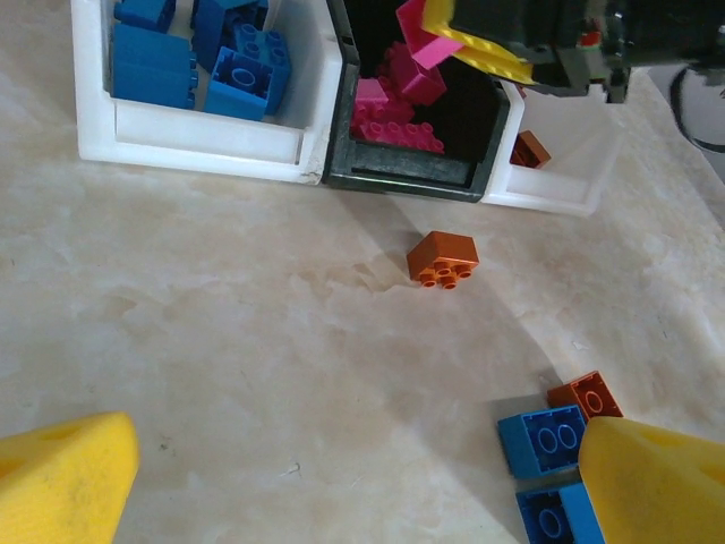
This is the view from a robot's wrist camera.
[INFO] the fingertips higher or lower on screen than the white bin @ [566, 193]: lower
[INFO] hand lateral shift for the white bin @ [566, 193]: right: 0.162 m
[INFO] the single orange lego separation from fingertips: 0.184 m
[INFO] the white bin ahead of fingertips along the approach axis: 0.270 m
